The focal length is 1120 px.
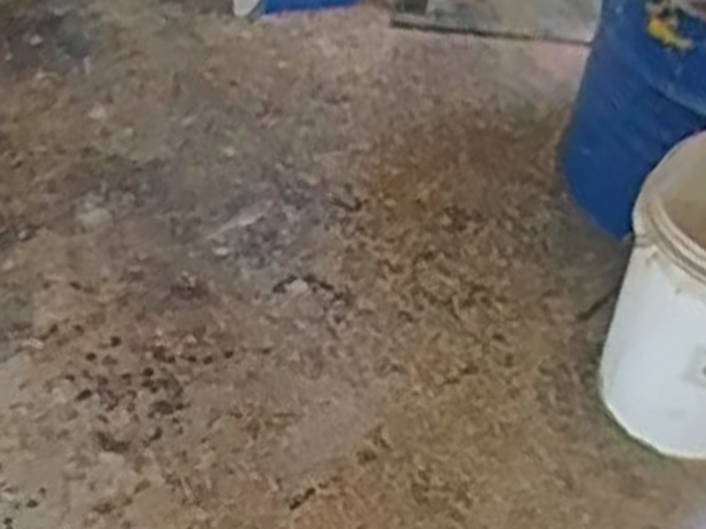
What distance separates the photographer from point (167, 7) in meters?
2.476

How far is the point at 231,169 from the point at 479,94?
52.8 centimetres

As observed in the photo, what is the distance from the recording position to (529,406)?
171.3cm

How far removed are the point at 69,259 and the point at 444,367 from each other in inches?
25.81

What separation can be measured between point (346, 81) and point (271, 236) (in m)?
0.461

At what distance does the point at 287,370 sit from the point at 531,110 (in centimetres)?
78.9

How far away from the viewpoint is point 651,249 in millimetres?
1496

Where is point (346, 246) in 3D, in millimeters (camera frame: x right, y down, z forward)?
(-13, -30, 1955)

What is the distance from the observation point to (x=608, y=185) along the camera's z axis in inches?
78.37

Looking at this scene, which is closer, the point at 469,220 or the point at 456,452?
the point at 456,452

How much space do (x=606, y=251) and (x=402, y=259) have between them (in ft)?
1.116

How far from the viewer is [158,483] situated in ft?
5.100

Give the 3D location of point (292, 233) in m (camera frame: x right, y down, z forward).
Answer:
(-0.106, -0.054, 1.975)

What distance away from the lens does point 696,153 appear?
1.601 m

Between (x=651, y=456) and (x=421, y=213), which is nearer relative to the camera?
(x=651, y=456)

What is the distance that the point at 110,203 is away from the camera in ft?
6.551

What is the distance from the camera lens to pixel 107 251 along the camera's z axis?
191.8 centimetres

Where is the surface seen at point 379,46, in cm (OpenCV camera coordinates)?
(4.7, -43.6, 236.5)

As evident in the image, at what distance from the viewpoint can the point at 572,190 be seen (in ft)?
6.726

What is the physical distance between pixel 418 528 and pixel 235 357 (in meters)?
0.410

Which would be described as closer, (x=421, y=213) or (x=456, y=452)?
(x=456, y=452)
